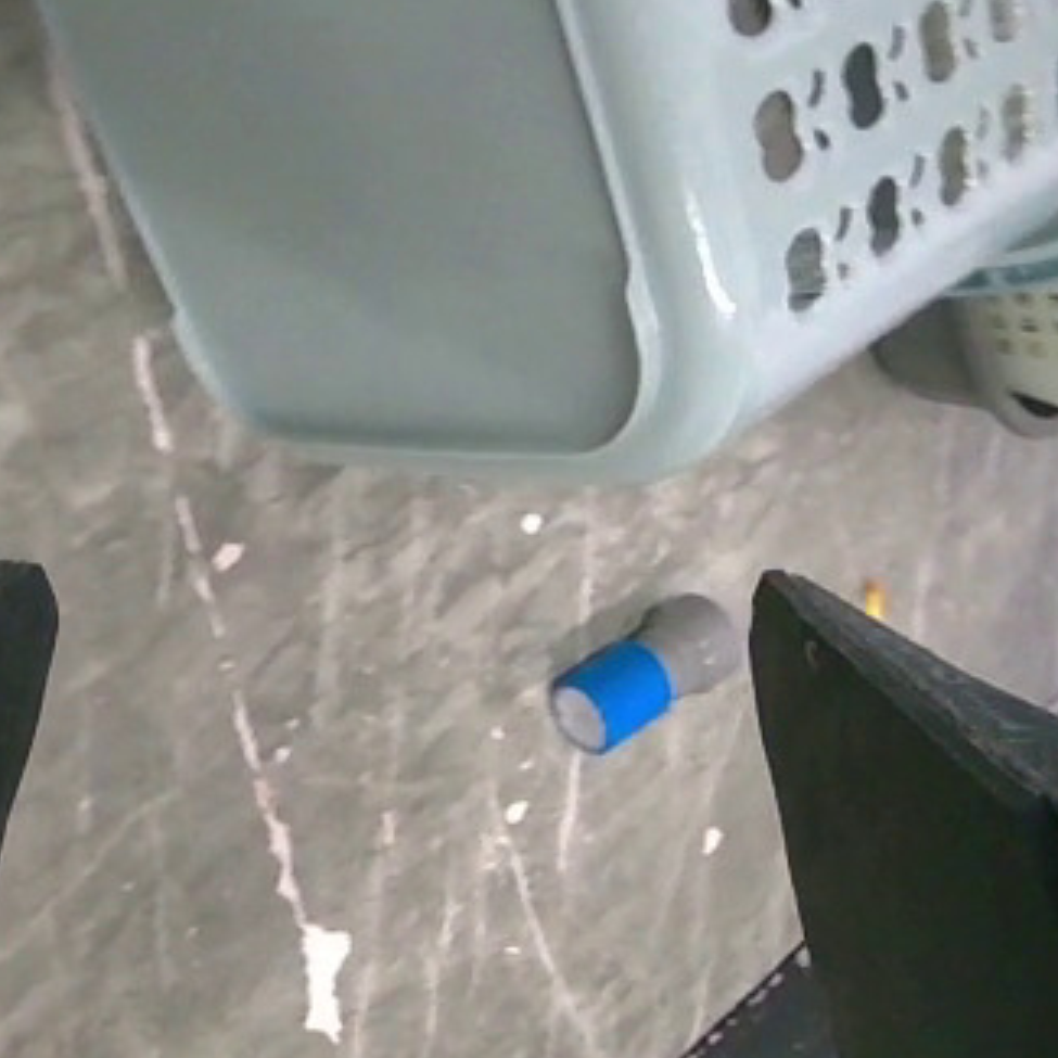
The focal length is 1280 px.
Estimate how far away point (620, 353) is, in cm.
20.1
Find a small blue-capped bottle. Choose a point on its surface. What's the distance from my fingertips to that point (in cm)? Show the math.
Where the fingertips would meet: at (456, 602), depth ≈ 14.9 cm
Small blue-capped bottle: at (685, 646), depth ≈ 43.0 cm
Forward = object depth - fingertip depth = 43.0 - 14.9 = 28.1 cm
Right of the fingertips ≈ 8.0 cm
Down from the fingertips ≈ 5.0 cm
Straight-line distance = √(forward² + right² + down²) = √(28.1² + 8.0² + 5.0²) = 29.6 cm
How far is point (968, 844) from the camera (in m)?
0.094
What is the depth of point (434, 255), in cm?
22.3
